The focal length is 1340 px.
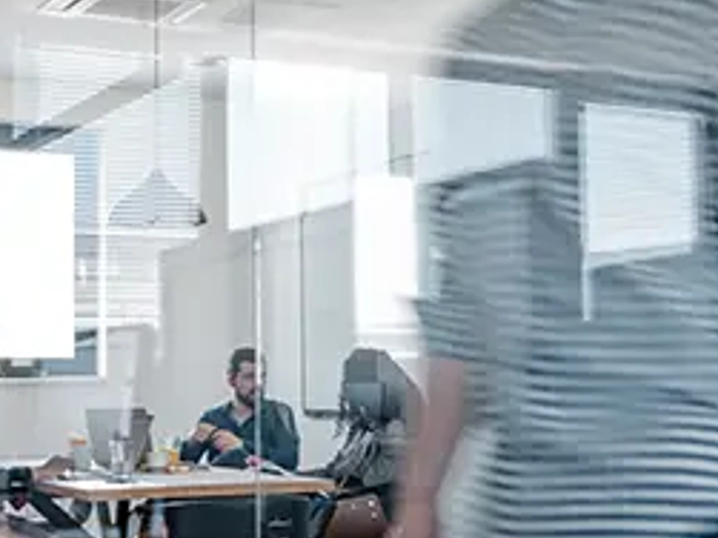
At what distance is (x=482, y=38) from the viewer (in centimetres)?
159

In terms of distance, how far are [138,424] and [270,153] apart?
96 cm

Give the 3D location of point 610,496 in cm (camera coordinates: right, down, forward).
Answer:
(20, 18, 107)

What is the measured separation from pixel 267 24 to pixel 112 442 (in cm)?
152

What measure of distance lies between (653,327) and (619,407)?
0.07 meters

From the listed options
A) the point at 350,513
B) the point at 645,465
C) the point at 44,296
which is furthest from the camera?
the point at 44,296

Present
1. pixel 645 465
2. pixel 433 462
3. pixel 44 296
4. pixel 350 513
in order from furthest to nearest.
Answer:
pixel 44 296 → pixel 350 513 → pixel 433 462 → pixel 645 465

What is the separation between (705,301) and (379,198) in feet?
9.01

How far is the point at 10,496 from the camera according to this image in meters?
3.47

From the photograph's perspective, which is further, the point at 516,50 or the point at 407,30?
the point at 407,30

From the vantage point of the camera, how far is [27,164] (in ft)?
13.8

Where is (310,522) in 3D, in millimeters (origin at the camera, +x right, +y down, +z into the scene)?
(-137, 710, 3708)

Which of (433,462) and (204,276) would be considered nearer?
(433,462)

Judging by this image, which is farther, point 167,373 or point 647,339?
point 167,373

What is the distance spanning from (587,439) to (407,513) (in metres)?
0.32

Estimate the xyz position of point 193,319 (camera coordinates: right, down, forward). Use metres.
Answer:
(-0.55, 0.17, 4.38)

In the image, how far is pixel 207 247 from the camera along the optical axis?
175 inches

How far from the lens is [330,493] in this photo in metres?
3.68

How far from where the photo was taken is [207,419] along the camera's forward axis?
4168 millimetres

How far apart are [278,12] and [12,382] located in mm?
1535

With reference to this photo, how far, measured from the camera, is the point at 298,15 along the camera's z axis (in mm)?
4396

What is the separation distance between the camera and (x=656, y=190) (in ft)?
3.69

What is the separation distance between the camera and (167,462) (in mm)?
4089
